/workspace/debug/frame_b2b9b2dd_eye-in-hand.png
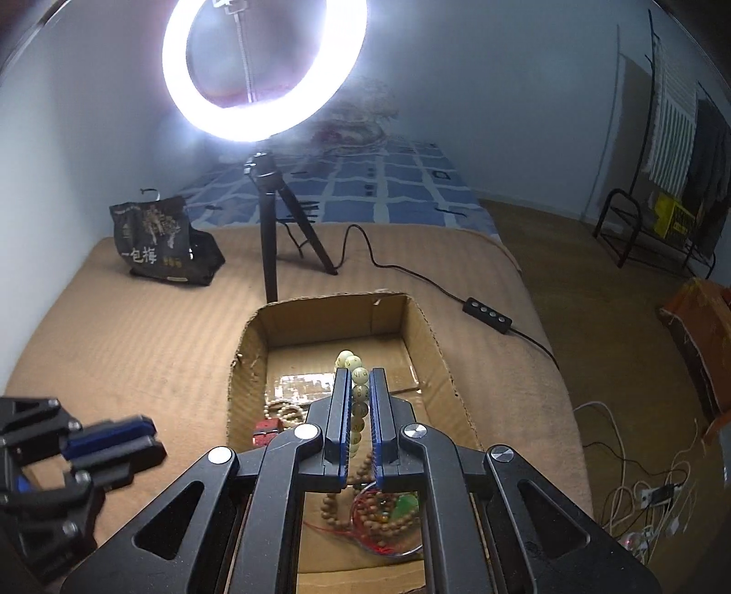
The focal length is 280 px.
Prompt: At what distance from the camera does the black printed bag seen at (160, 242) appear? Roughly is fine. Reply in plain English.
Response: The z-distance from the camera to the black printed bag seen at (160, 242) is 0.36 meters.

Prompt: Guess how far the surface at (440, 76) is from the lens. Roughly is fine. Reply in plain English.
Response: In this image, the depth of the surface at (440, 76) is roughly 1.03 meters.

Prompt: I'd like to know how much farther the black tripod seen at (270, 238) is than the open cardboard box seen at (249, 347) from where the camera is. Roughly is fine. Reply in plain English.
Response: The extra depth of the black tripod seen at (270, 238) over the open cardboard box seen at (249, 347) is 0.07 meters.

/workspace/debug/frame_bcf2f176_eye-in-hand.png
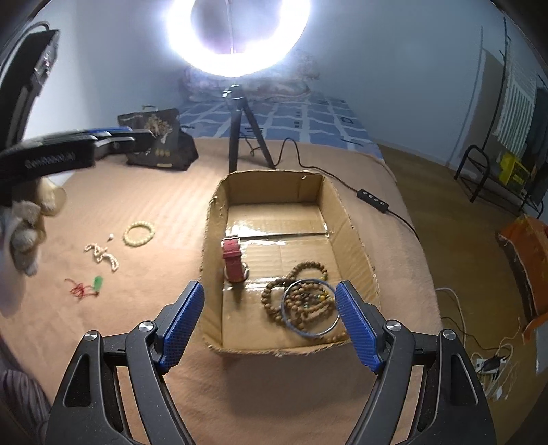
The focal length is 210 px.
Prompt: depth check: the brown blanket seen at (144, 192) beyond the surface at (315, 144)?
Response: Nope

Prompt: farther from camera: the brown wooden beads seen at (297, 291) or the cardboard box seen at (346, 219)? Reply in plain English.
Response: In terms of distance to the camera, between the brown wooden beads seen at (297, 291) and the cardboard box seen at (346, 219) the larger belongs to the cardboard box.

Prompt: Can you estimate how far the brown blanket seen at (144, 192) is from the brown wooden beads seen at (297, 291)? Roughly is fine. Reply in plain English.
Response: The distance of the brown wooden beads seen at (297, 291) from the brown blanket seen at (144, 192) is about 0.37 meters.

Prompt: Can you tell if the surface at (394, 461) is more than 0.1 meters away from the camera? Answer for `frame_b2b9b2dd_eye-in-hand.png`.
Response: Nope

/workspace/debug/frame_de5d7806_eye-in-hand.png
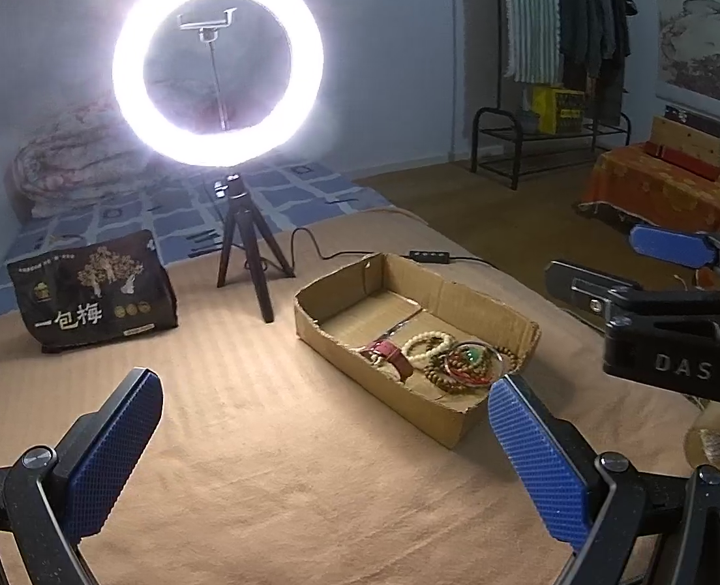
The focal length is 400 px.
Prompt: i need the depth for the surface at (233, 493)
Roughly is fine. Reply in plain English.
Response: The surface at (233, 493) is at a depth of 0.32 meters.

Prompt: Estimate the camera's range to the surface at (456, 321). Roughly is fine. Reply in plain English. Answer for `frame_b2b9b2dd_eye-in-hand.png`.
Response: The surface at (456, 321) lies at roughly 0.34 meters from the camera.

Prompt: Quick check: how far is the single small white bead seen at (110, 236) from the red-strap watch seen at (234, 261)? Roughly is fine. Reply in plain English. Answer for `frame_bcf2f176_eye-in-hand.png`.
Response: A straight line from the single small white bead seen at (110, 236) to the red-strap watch seen at (234, 261) would be 0.26 meters long.

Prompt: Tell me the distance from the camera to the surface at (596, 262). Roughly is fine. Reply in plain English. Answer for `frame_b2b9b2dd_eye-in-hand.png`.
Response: Relative to the camera, the surface at (596, 262) sits at a depth of 1.07 meters.

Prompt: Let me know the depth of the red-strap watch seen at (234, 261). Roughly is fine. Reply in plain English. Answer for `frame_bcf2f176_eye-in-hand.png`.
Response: The image puts the red-strap watch seen at (234, 261) at a depth of 0.22 meters.

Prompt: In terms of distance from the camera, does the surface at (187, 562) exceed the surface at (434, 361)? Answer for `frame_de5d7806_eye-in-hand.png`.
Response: Nope

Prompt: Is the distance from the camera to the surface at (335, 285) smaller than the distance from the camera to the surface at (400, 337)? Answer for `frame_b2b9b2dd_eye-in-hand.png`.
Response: Nope

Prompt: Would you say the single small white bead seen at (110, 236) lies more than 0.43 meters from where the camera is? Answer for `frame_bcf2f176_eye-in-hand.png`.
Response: Nope

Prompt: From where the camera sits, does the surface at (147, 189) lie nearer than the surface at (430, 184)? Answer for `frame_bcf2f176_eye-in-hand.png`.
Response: Yep

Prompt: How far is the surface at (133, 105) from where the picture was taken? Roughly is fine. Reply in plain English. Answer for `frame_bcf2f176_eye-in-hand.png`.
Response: The z-distance from the camera to the surface at (133, 105) is 0.67 meters.

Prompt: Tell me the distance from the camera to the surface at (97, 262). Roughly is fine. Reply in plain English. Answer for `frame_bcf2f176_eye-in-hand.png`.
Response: Seen from the camera, the surface at (97, 262) lies at a depth of 0.26 meters.

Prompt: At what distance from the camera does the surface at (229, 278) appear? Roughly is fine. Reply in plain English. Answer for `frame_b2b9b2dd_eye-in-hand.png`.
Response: The distance between the lens and the surface at (229, 278) is 0.41 meters.

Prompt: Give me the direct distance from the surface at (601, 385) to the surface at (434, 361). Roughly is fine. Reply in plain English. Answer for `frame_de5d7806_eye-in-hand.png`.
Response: The direct distance between the surface at (601, 385) and the surface at (434, 361) works out to 0.22 meters.

